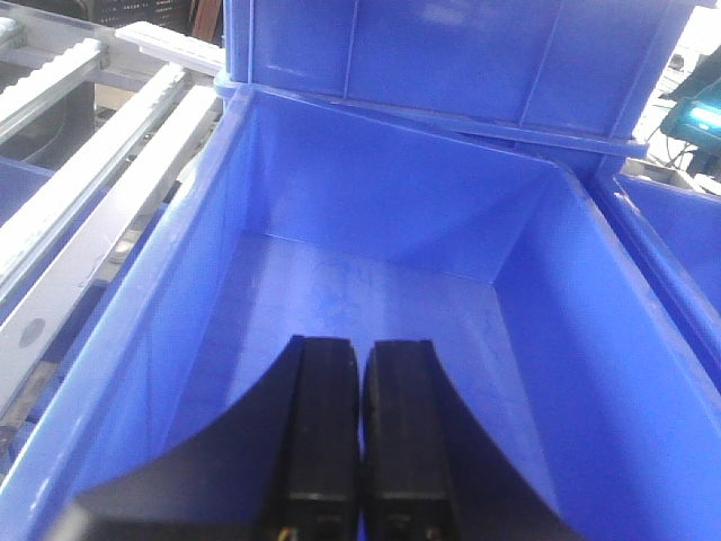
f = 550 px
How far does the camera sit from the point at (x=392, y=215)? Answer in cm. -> Looks like 60.1 cm.
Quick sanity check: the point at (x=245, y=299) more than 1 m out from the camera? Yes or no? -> No
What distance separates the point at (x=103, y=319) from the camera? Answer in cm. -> 26.6 cm.
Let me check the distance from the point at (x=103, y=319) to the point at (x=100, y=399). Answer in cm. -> That's roughly 4.4 cm.
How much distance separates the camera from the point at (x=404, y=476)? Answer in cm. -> The camera is 7.6 cm from the point at (x=404, y=476).
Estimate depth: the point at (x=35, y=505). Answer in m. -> Somewhere near 0.193 m.
